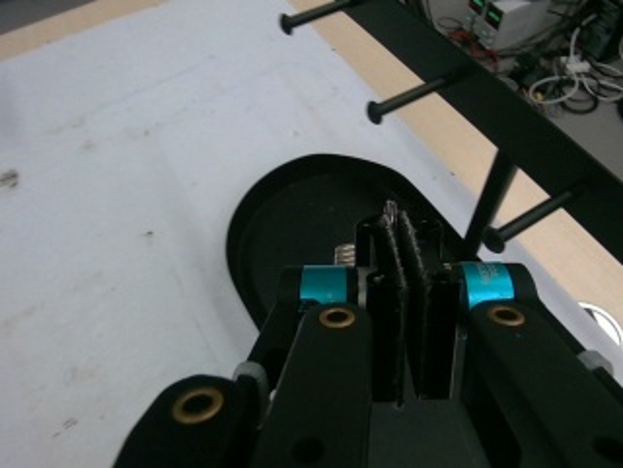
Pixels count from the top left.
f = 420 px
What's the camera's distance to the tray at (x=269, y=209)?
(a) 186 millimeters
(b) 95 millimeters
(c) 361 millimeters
(c) 361 millimeters
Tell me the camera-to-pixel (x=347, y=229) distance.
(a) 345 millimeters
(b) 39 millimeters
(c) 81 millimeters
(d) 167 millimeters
(a) 345 millimeters
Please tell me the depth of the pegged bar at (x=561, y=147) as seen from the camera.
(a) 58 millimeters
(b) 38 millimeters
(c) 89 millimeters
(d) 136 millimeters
(d) 136 millimeters
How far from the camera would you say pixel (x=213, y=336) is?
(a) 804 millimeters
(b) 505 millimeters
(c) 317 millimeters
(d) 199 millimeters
(c) 317 millimeters
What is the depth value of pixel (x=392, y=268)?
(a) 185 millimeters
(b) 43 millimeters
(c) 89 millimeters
(c) 89 millimeters
